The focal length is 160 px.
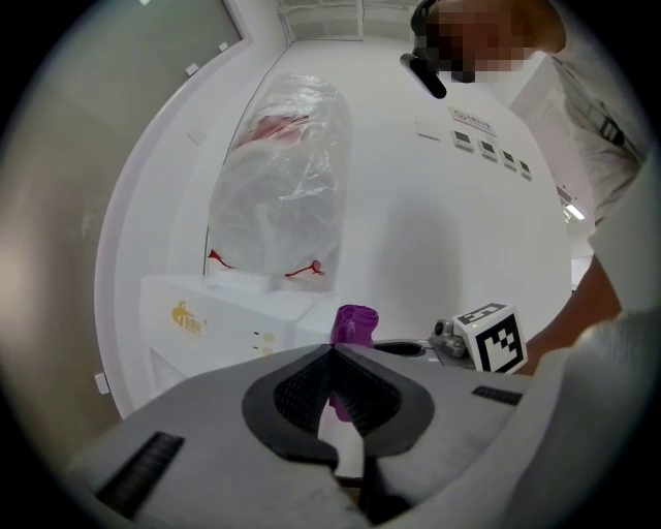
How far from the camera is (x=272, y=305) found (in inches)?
5.73

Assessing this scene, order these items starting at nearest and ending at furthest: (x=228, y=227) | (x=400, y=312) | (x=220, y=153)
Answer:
(x=228, y=227), (x=400, y=312), (x=220, y=153)

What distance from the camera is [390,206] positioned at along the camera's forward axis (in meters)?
0.417

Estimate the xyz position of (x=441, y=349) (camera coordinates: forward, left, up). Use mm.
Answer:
(141, -124, -95)

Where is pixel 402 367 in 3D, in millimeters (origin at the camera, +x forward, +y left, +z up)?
(66, -35, -51)

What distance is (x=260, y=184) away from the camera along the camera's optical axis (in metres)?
0.155

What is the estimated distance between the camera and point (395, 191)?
420 millimetres

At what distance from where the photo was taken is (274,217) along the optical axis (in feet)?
0.548

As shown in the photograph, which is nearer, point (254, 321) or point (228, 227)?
point (254, 321)

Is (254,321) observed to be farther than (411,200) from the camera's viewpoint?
No

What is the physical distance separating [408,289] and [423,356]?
0.275 meters

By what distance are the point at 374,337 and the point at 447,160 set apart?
0.638 metres

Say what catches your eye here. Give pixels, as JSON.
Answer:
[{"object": "cloth", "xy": [353, 327]}]

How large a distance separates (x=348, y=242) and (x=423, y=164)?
37.7 centimetres

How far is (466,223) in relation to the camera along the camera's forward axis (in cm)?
38.8

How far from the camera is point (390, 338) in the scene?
38.1 cm

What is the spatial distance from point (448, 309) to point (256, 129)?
59.5 centimetres

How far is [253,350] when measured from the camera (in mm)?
114
